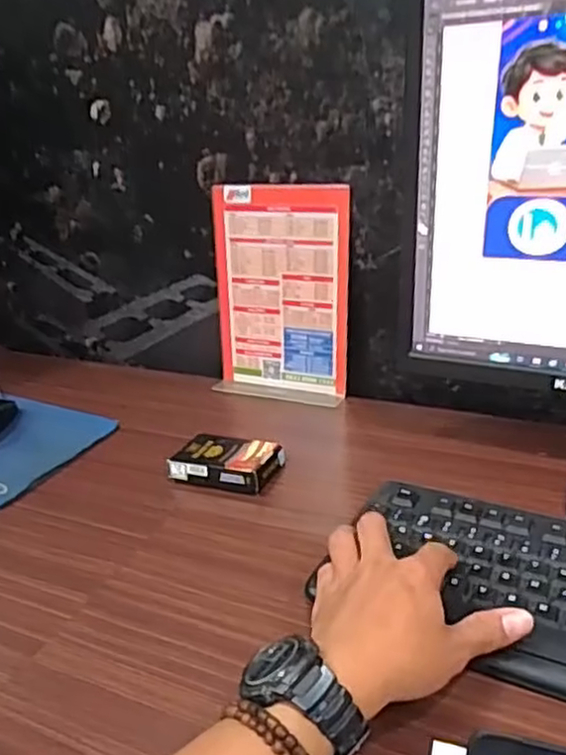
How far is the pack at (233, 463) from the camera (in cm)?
64.1
